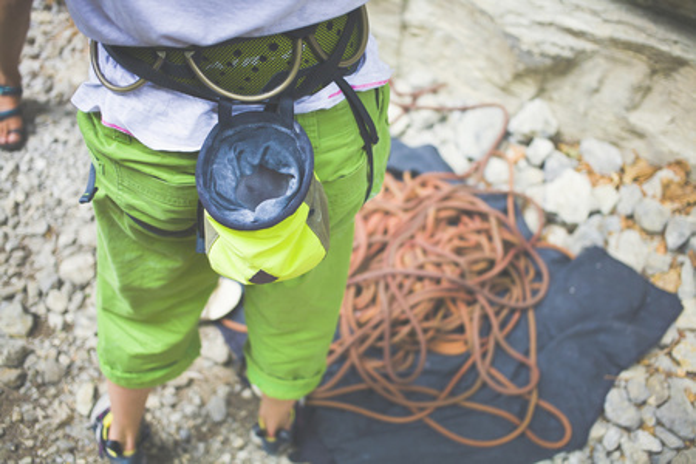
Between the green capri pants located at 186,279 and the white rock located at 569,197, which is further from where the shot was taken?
Comparing how far the white rock located at 569,197 and the green capri pants located at 186,279 are from the camera, the farther is the white rock.
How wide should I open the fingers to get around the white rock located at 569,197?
Measured across, the white rock located at 569,197 comes to 11 centimetres.
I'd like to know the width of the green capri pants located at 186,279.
The span of the green capri pants located at 186,279 from edge to edge is 43 centimetres.
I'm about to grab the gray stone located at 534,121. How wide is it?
The gray stone located at 534,121 is approximately 11 centimetres in width.
